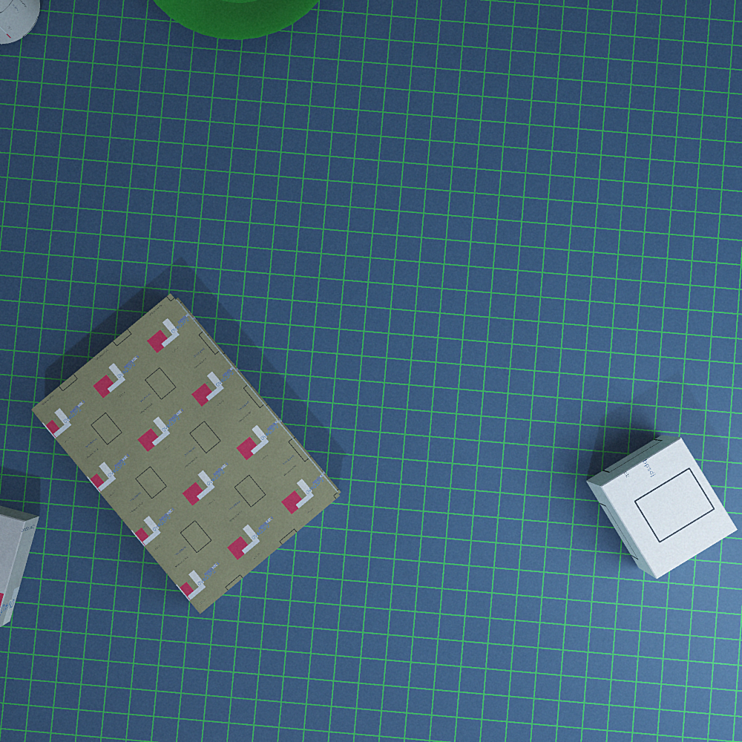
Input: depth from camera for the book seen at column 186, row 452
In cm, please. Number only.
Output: 63.0
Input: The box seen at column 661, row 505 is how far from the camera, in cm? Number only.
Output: 61.2
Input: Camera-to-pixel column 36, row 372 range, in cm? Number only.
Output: 65.8
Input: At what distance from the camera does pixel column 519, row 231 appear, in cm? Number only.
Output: 66.2
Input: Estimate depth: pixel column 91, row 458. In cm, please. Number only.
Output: 63.0
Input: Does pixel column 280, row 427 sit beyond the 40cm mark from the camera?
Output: yes
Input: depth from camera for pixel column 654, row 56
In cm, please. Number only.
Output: 66.7
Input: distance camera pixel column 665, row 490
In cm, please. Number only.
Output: 61.2
